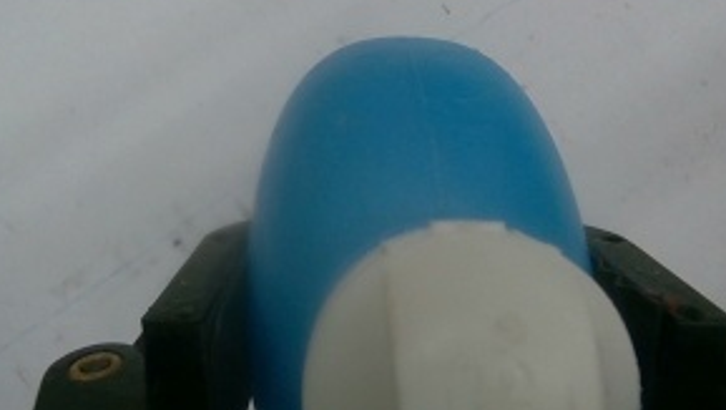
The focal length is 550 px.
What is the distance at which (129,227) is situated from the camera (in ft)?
0.767

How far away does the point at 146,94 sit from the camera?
9.28 inches

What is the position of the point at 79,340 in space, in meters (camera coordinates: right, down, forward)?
(-0.123, 0.059, 0.231)

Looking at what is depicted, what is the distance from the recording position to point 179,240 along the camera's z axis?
0.235m

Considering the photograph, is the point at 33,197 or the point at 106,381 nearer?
the point at 106,381

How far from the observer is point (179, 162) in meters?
0.236

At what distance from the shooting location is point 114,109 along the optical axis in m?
0.235

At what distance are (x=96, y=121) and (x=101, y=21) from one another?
4.3 centimetres

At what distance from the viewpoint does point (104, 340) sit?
0.763 feet

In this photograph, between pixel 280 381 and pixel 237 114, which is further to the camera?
pixel 237 114

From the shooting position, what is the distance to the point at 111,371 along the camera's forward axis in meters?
0.066

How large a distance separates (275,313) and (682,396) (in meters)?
0.055

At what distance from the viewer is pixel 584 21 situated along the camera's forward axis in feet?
0.813

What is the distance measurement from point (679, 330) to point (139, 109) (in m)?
0.223

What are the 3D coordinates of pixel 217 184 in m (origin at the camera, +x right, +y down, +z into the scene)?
(-0.063, -0.009, 0.236)

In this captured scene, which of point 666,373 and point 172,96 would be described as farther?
point 172,96

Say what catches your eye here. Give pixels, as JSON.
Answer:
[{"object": "white cap", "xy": [471, 381]}]

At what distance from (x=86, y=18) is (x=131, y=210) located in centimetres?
8.5
